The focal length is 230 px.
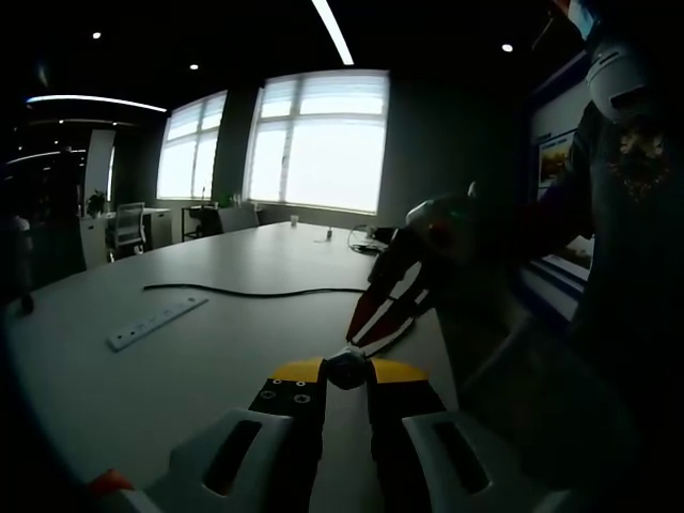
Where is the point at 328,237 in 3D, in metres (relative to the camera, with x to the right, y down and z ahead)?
(-0.114, -0.152, 1.518)

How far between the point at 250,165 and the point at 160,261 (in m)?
2.583

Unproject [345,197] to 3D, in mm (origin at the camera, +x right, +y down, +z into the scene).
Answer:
(2, -719, 2516)

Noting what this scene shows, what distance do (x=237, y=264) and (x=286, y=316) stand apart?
0.419m

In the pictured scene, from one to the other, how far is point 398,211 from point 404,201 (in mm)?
123

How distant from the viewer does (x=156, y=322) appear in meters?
0.349

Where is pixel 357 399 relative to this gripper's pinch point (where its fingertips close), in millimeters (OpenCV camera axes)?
(14, 143, 170)

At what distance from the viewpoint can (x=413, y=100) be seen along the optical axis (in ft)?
6.452

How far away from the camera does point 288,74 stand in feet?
7.549

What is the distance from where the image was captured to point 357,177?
95.51 inches

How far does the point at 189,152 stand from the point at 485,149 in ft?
15.193

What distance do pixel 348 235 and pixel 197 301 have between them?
1325 mm

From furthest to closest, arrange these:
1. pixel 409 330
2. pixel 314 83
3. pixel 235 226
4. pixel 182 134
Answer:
pixel 182 134 → pixel 314 83 → pixel 235 226 → pixel 409 330

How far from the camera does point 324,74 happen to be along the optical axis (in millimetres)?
2203

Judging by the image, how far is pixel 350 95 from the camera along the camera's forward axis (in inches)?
86.98

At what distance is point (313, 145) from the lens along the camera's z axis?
248.6 cm

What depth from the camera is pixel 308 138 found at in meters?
2.484

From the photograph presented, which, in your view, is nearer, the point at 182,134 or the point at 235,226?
the point at 235,226

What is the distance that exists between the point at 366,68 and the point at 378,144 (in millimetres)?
1050

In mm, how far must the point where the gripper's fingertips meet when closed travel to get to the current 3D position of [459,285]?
154

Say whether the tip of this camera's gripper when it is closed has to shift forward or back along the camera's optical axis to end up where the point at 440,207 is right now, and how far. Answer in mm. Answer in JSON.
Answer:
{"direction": "forward", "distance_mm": 66}

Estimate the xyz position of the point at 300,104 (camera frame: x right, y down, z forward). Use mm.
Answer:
(-579, -2022, 2398)

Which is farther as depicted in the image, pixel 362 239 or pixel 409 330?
pixel 362 239

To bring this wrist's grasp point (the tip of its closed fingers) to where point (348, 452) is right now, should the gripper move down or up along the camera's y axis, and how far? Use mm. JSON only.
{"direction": "down", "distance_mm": 166}

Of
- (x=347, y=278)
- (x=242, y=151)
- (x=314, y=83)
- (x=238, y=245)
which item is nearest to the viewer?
(x=347, y=278)

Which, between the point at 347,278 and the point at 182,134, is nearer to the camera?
the point at 347,278

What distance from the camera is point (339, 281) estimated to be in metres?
0.756
